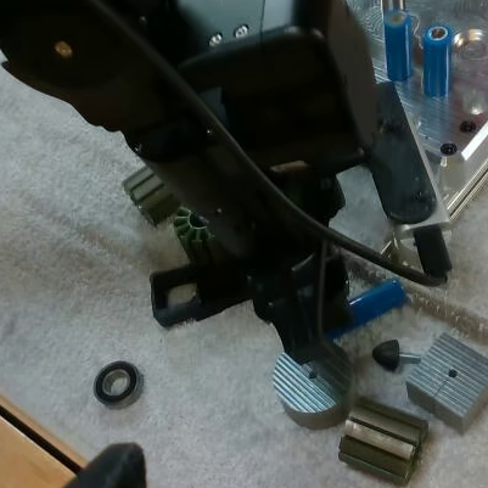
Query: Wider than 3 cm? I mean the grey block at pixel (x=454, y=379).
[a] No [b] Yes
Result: [b] Yes
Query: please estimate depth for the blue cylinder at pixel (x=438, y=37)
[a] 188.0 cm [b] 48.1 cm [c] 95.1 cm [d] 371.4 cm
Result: [b] 48.1 cm
